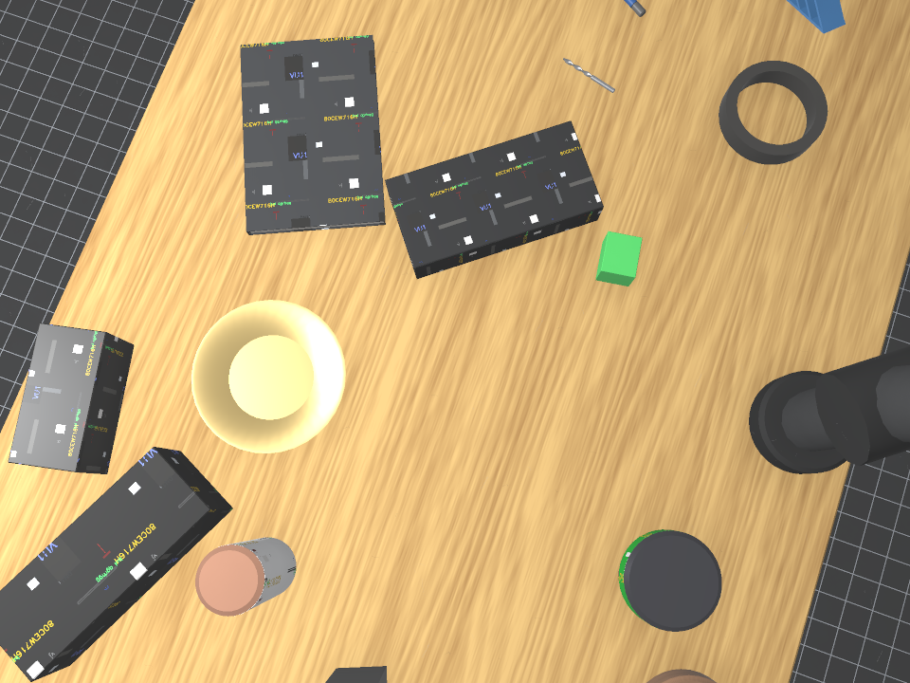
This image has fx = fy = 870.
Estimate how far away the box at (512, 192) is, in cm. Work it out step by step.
Physical size: about 18.6 cm
Opposite edges: (400, 229), (589, 168)
Size in pixels = sqrt((589 - 400)^2 + (229 - 168)^2) = 199 px
Distance from the camera = focal length * physical size / size in pixels = 870 * 18.6 / 199 = 81.3 cm
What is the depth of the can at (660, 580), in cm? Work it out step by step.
Physical size: about 8.8 cm
Opposite edges: (619, 580), (721, 580)
Size in pixels = 721 - 619 = 102 px
Distance from the camera = focal length * physical size / size in pixels = 870 * 8.8 / 102 = 75.1 cm
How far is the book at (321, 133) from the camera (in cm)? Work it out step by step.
Physical size: about 13.3 cm
Opposite edges: (244, 139), (379, 130)
Size in pixels = sqrt((379 - 244)^2 + (139 - 130)^2) = 135 px
Distance from the camera = focal length * physical size / size in pixels = 870 * 13.3 / 135 = 85.7 cm
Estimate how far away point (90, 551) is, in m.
0.722
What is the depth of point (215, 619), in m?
0.781
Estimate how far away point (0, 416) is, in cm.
147.4
